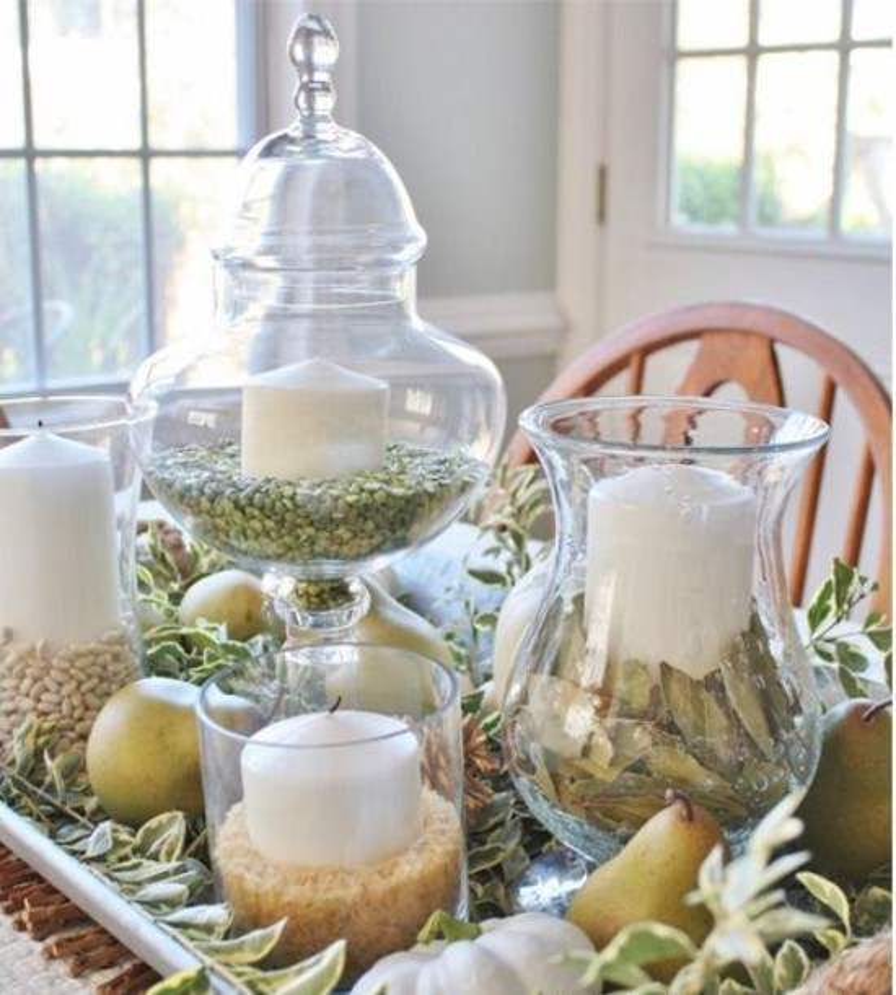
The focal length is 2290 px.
Edge to edge, the white pillar candle at (668, 565) spans 7.2 centimeters.
A grasp on the small glass votive holder at (336, 797) requires a jaw opening of about 10.7 centimeters.
Judging from the image, the glass jar lid is about 13.1 centimeters long.
